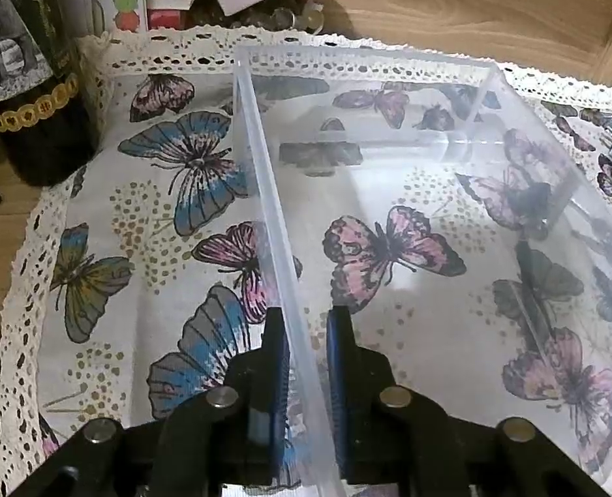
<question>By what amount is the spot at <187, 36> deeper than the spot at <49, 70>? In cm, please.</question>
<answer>around 6.9 cm</answer>
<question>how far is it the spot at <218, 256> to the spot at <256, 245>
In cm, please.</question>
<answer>around 2.0 cm</answer>
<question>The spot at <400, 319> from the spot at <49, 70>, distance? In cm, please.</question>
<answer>around 23.0 cm</answer>
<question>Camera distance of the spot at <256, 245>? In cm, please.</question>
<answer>around 20.4 cm</answer>
